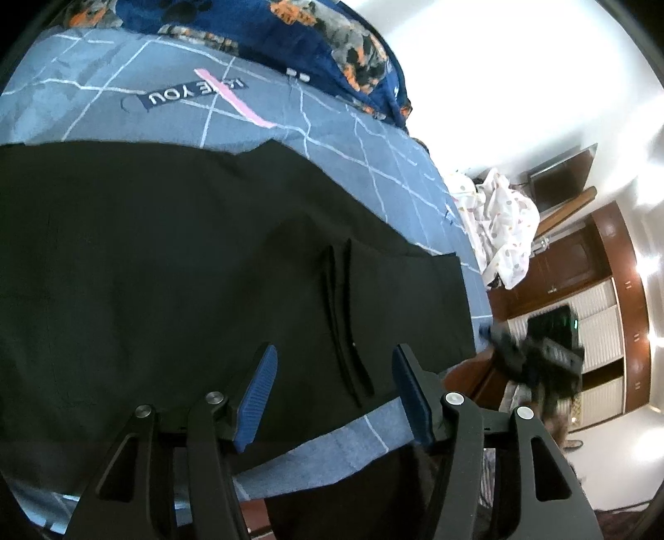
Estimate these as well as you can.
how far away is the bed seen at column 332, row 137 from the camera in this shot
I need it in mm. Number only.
320
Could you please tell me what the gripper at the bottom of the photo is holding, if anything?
The gripper's jaws are open and don't appear to be holding anything.
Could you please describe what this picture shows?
A wide-angle view from a gripper camera shows dark fabric laid out on a bed with a blue, white-lined sheet, with another gripper-like device and wooden furniture in the room to the right.
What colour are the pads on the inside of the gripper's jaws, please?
Blue.
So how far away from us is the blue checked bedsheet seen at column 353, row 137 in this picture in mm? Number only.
366
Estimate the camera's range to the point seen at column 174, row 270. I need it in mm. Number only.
118
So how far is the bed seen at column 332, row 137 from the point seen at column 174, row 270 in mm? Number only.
294
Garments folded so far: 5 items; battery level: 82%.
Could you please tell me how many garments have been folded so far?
5 items.
